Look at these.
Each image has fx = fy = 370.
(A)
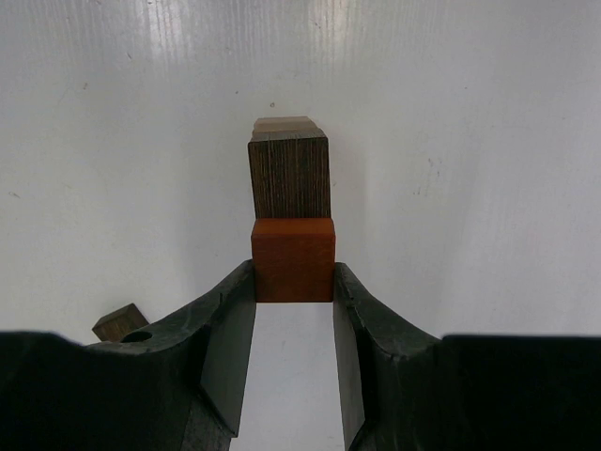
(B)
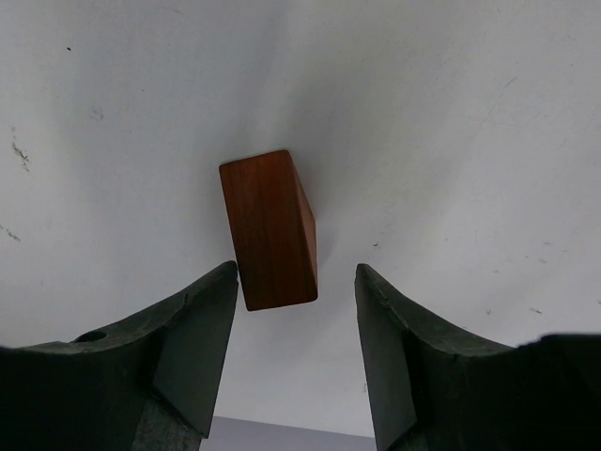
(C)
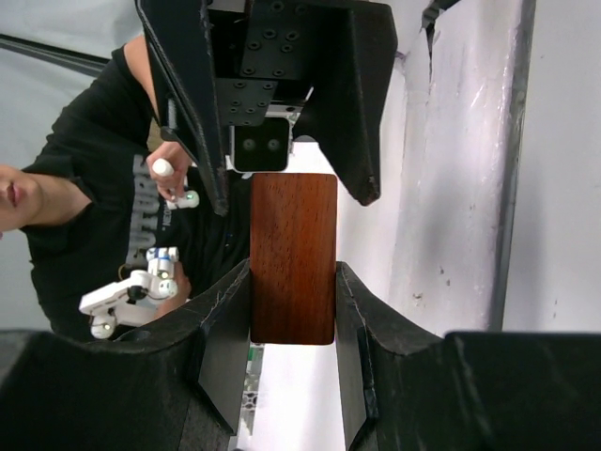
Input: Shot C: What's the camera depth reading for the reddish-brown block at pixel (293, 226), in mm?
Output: Estimated at 125 millimetres.
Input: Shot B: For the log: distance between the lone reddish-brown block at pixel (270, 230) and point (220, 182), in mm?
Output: About 33 millimetres.
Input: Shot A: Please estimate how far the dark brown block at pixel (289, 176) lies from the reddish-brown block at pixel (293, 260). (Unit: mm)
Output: I'd say 31 millimetres.
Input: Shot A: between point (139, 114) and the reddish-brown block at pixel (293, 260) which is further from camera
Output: Point (139, 114) lies farther out.
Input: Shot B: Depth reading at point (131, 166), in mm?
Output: About 150 millimetres from the camera.
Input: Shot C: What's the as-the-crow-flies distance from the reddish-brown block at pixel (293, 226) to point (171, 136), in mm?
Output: Close to 90 millimetres.
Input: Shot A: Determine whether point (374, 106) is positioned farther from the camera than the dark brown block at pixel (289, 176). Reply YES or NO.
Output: YES
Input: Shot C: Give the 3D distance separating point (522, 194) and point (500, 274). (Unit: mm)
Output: ~55 millimetres
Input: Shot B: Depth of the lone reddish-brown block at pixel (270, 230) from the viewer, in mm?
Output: It's roughly 143 millimetres from the lens.
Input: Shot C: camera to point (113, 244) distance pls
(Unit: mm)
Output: Roughly 926 millimetres from the viewpoint.
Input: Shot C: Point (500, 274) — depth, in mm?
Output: Depth: 245 millimetres.
